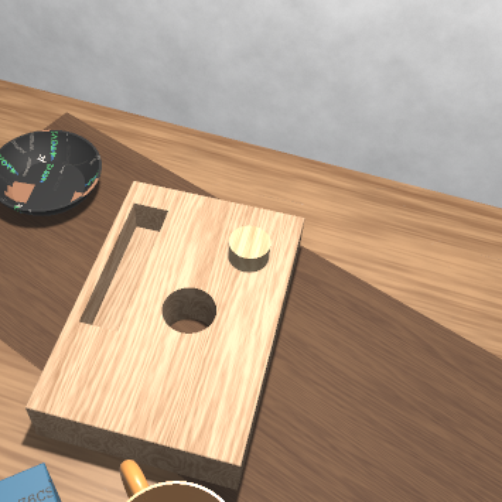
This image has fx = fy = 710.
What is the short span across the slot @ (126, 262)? 2.8 cm
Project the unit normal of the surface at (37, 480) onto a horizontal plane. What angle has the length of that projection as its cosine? 90°
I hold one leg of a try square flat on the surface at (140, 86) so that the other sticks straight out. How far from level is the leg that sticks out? 0°
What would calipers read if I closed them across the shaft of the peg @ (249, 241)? 3.0 cm
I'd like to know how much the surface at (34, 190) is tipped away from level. 0°
